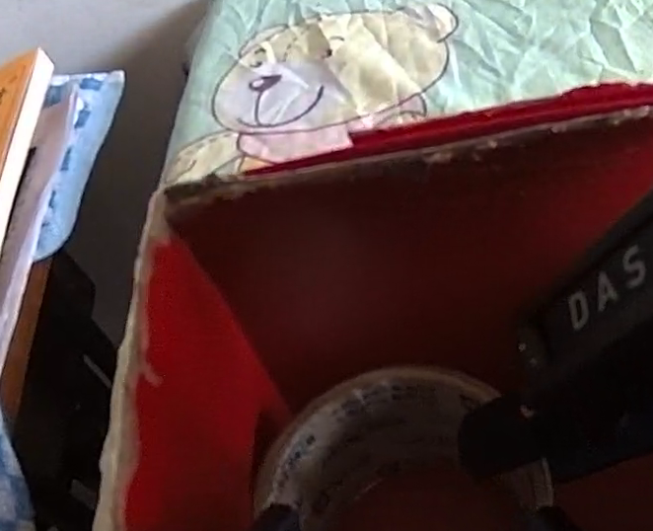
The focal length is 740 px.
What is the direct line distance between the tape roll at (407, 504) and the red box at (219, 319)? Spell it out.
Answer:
nine centimetres
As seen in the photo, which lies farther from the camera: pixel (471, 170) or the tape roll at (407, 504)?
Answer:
the tape roll at (407, 504)
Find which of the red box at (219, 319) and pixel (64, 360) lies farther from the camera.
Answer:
pixel (64, 360)
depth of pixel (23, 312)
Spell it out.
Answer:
thirty-nine centimetres
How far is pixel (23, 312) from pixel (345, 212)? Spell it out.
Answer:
twenty-eight centimetres
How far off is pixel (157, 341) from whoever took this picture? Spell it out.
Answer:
fifteen centimetres
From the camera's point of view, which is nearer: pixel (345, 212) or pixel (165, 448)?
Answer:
pixel (165, 448)
